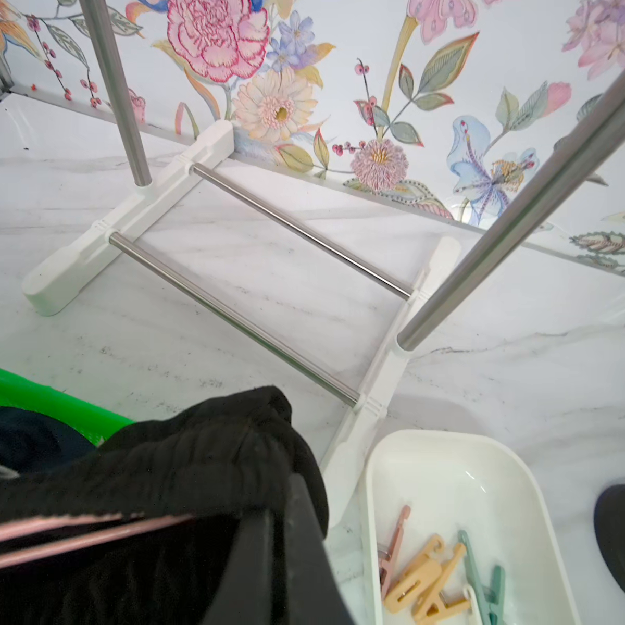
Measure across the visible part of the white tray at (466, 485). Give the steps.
Real size ≈ 16.8 cm
Opposite edges: (363, 527), (551, 527)
Size in the image = 551 − 363 = 188 px
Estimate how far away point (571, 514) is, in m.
0.372
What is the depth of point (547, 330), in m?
0.484
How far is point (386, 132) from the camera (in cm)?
53.7
